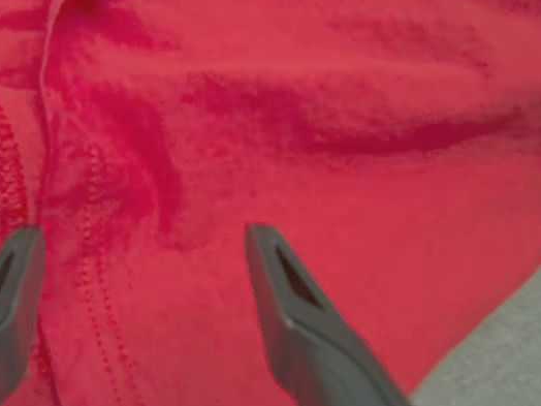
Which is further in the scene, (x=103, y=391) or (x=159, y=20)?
(x=159, y=20)

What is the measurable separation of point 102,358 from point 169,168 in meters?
0.057

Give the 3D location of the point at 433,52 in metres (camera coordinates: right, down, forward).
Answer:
(0.055, -0.052, 0.190)

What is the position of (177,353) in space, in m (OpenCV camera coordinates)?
(-0.022, 0.036, 0.119)

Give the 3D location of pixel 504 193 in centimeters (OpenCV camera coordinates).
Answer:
(8.1, -0.3, 19.7)

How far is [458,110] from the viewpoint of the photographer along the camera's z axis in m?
0.183

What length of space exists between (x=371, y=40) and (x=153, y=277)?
0.116 metres

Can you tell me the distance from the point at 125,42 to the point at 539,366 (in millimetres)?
174

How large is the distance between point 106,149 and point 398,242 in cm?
9.4

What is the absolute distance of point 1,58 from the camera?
14.8cm

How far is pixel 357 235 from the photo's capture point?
0.163m

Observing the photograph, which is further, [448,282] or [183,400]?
[448,282]

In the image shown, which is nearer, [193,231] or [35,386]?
[35,386]

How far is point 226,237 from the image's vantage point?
0.473 ft

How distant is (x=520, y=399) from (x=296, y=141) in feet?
0.349

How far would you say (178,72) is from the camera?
0.151m

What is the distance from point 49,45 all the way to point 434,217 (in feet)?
0.448

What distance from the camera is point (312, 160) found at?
0.167 metres

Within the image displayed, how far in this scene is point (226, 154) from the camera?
0.501 feet

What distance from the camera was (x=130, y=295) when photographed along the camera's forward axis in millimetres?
122

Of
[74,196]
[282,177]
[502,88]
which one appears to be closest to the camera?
[74,196]

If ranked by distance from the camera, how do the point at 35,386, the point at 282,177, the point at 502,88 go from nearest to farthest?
the point at 35,386
the point at 282,177
the point at 502,88

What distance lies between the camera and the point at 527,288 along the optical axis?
204 millimetres
